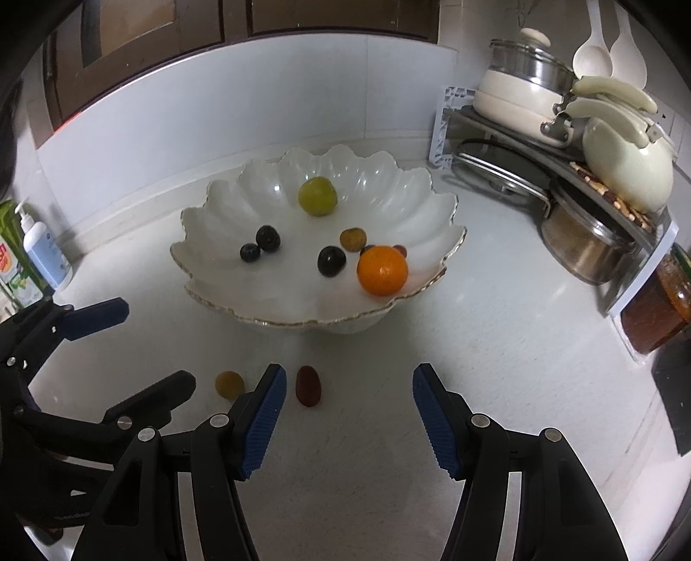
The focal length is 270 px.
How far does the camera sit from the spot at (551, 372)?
about 7.7 inches
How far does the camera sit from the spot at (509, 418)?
about 6.8 inches
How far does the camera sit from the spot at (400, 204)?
about 11.9 inches
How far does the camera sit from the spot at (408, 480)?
about 5.9 inches
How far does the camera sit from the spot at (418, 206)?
about 11.2 inches
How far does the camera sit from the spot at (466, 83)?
about 14.1 inches
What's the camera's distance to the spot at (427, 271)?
about 8.4 inches
